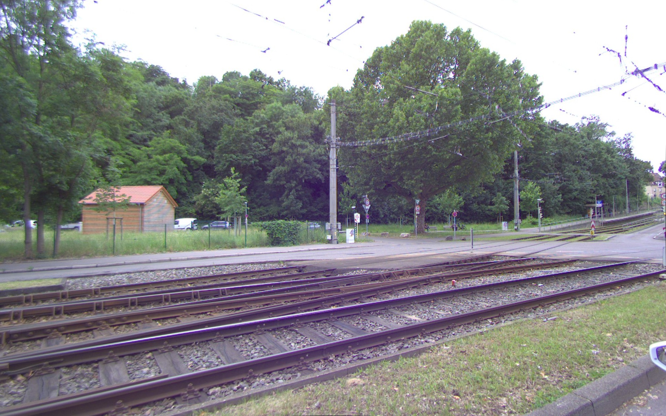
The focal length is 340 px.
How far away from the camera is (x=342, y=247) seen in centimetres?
2113

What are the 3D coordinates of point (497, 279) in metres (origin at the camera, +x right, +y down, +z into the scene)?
(4.15, 1.70, 8.72)

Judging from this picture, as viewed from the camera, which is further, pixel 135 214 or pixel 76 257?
pixel 135 214

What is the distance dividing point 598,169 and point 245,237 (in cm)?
7394

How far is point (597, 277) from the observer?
9578 millimetres

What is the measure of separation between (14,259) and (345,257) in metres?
15.1

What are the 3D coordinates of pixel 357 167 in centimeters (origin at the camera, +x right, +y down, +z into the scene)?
(274, -521, 4280)

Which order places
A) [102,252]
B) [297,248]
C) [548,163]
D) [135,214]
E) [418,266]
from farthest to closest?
[548,163]
[135,214]
[297,248]
[102,252]
[418,266]

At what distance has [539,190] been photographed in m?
58.1

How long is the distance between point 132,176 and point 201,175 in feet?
32.5

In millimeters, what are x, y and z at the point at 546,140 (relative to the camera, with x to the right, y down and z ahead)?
(37920, -12108, 61253)

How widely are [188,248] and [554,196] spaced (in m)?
61.2

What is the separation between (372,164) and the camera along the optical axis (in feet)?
124

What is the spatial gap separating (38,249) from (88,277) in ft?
35.3

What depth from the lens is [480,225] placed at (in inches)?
1984

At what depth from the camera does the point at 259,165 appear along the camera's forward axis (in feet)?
175

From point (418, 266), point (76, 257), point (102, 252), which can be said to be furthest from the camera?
point (102, 252)

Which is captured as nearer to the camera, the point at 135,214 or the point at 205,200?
the point at 135,214

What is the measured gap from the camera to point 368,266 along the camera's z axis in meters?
11.3

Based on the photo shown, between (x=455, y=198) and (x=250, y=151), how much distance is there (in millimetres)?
32308

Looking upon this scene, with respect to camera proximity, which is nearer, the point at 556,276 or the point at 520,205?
the point at 556,276

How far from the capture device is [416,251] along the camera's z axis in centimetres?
1609

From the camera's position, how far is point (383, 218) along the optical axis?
60.6 meters
